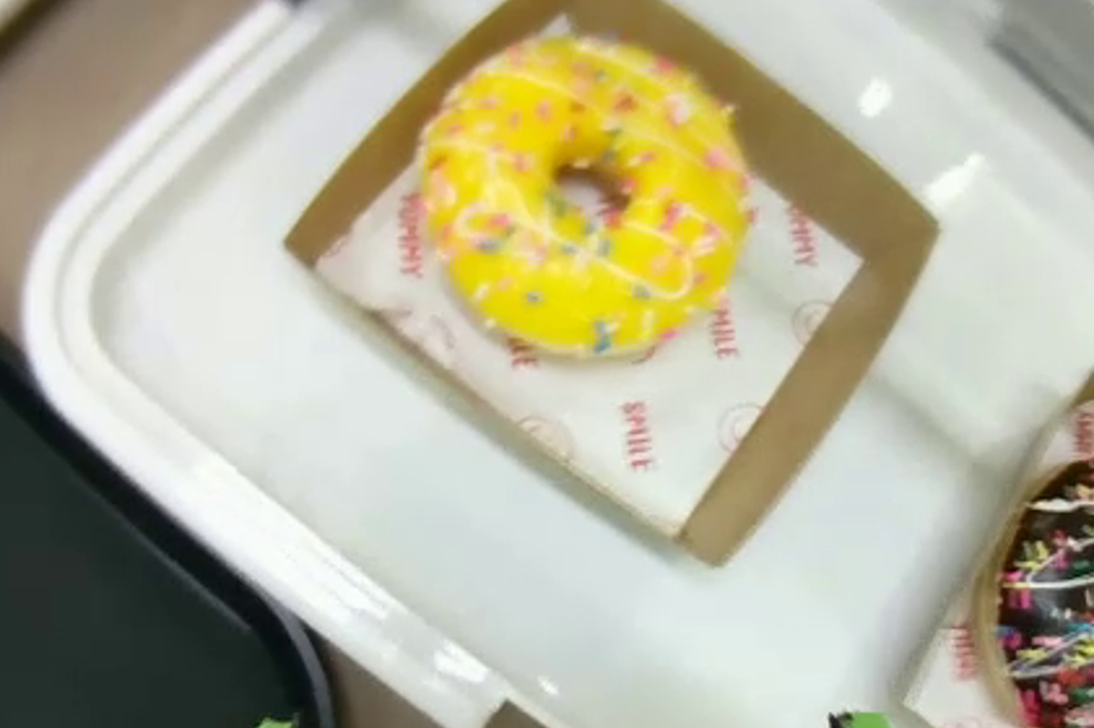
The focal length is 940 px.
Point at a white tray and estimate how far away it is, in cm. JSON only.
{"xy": [211, 367], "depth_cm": 24.3}
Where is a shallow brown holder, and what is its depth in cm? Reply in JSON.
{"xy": [791, 146], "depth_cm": 27.4}
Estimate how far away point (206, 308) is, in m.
0.245
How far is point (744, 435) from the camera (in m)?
0.271
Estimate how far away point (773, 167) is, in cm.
28.1
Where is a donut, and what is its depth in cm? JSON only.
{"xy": [606, 279], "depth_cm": 24.0}
